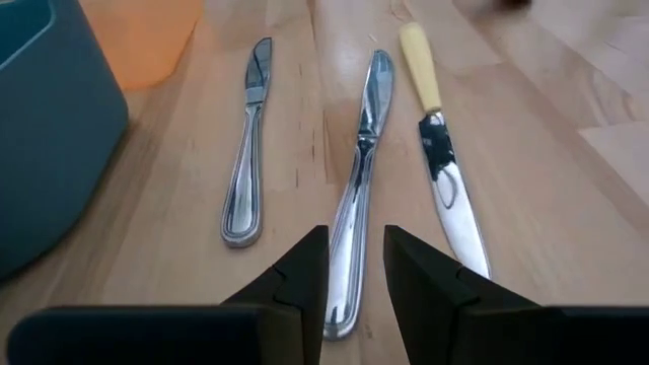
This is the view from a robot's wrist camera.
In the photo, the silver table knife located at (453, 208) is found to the right of the gripper.
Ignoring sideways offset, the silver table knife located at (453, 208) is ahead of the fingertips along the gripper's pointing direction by 4.9 cm.
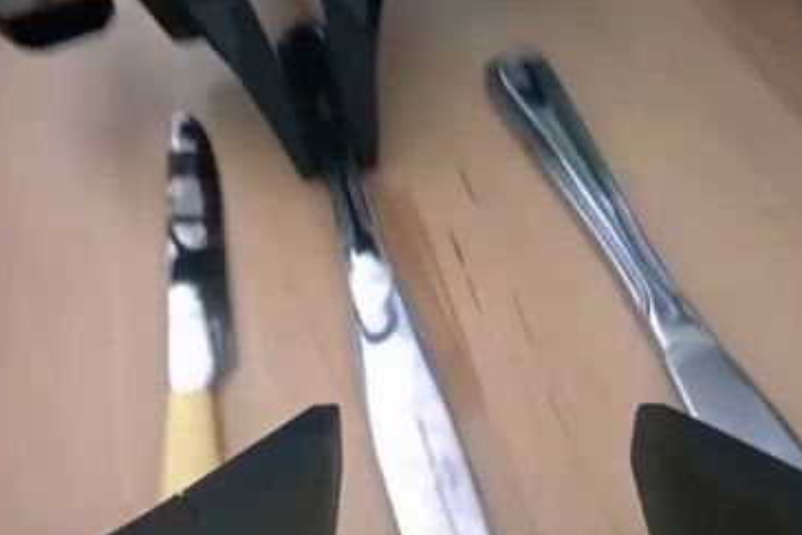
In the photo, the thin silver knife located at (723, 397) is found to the right of the gripper.
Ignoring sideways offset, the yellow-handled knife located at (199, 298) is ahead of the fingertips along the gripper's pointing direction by 8.7 cm.
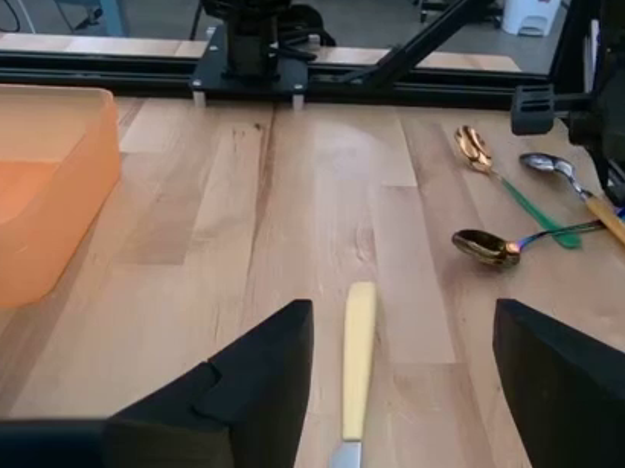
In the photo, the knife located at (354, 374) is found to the left of the gripper.
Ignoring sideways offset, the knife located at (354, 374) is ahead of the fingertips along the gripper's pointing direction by 13.9 cm.
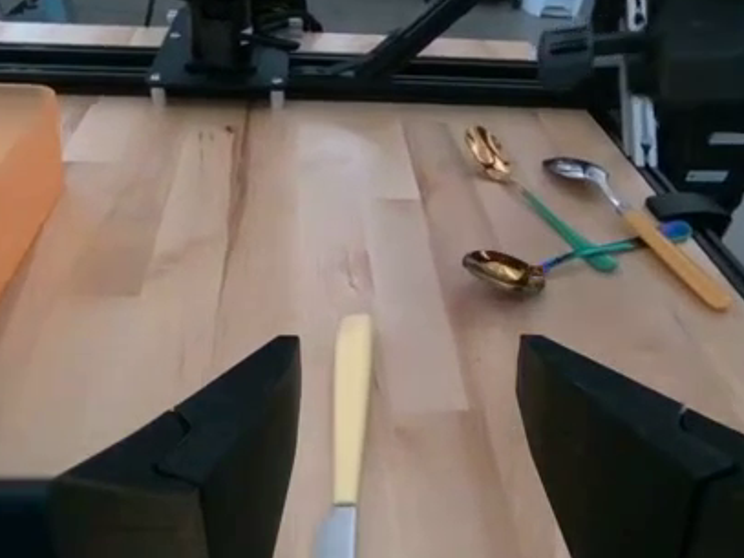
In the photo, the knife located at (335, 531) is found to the left of the gripper.
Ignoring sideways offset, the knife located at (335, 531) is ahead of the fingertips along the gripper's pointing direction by 9.6 cm.
